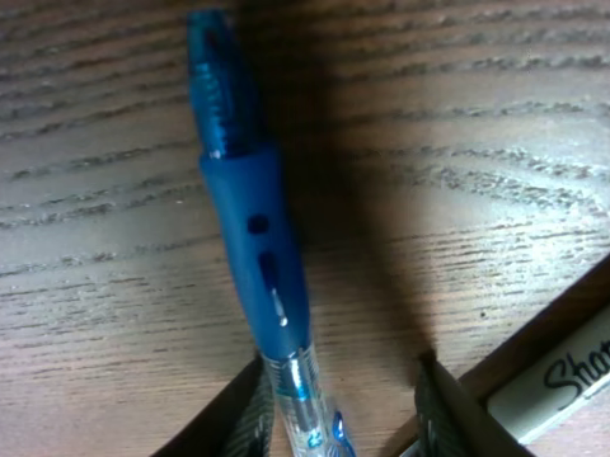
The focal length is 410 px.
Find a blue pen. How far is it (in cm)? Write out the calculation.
Position in the image: (254, 241)
Edge pixels: (226, 246), (292, 229)
Apparent span = sqrt((292 - 226)**2 + (246 - 229)**2) = 68 px
Physical span ~ 1.1 cm
Depth = focal length * physical span / apparent span = 410 * 1.1 / 68 = 6.6 cm
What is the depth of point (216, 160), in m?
0.060
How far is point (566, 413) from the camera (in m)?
0.085
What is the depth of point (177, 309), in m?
0.085
